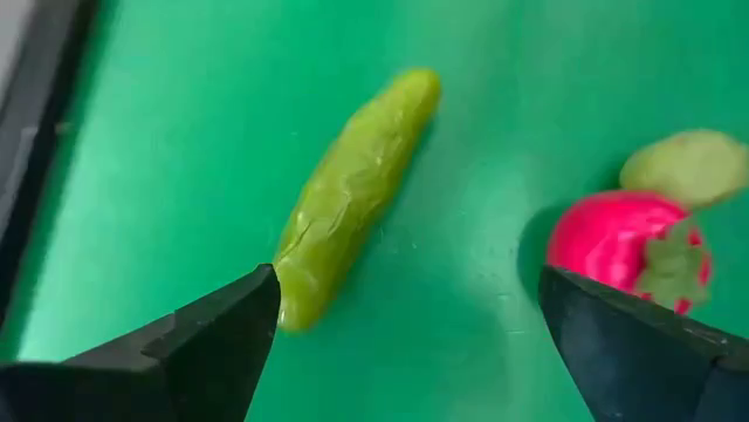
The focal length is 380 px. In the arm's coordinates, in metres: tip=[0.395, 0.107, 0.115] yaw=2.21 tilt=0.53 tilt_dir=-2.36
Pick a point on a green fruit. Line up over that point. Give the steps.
Green fruit: at (349, 191)
Where the gripper would land: (412, 281)
Gap right in the image ≈ -0.031 m
Gap up in the image ≈ 0.044 m
Image right, in the arm's axes = (cos(yaw), sin(yaw)) = (cos(2.21), sin(2.21)) = (-0.597, 0.803)
Image up, in the arm's axes = (-sin(yaw), cos(yaw)) = (-0.803, -0.597)
Move = gap right × image right + gap up × image up = -0.031 × (-0.597, 0.803) + 0.044 × (-0.803, -0.597) = (-0.017, -0.051) m
Target = tip + move = (0.395, 0.107) + (-0.017, -0.051) = (0.378, 0.056) m
Length of the move = √((-0.017)² + (-0.051)²) = 0.054 m
Already lined up (within 0.02 m)? 0.054 ≥ 0.02, so no
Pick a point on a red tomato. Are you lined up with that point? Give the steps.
Red tomato: at (610, 223)
Where the gripper would land: (412, 281)
Gap right in the image ≈ 0.090 m
Gap up in the image ≈ 0.025 m
Image right, in the arm's axes = (cos(yaw), sin(yaw)) = (cos(2.21), sin(2.21)) = (-0.597, 0.803)
Image up, in the arm's axes = (-sin(yaw), cos(yaw)) = (-0.803, -0.597)
Move = gap right × image right + gap up × image up = 0.090 × (-0.597, 0.803) + 0.025 × (-0.803, -0.597) = (-0.074, 0.057) m
Target = tip + move = (0.395, 0.107) + (-0.074, 0.057) = (0.321, 0.164) m
Length of the move = √((-0.074)² + 0.057²) = 0.093 m
Lined up (within 0.02 m)? 0.093 ≥ 0.02, so no
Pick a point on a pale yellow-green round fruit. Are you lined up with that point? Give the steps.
Pale yellow-green round fruit: at (691, 168)
Where the gripper would land: (412, 281)
Gap right in the image ≈ 0.139 m
Gap up in the image ≈ 0.054 m
Image right, in the arm's axes = (cos(yaw), sin(yaw)) = (cos(2.21), sin(2.21)) = (-0.597, 0.803)
Image up, in the arm's axes = (-sin(yaw), cos(yaw)) = (-0.803, -0.597)
Move = gap right × image right + gap up × image up = 0.139 × (-0.597, 0.803) + 0.054 × (-0.803, -0.597) = (-0.126, 0.079) m
Target = tip + move = (0.395, 0.107) + (-0.126, 0.079) = (0.269, 0.186) m
Length of the move = √((-0.126)² + 0.079²) = 0.149 m
Lined up (within 0.02 m)? 0.149 ≥ 0.02, so no
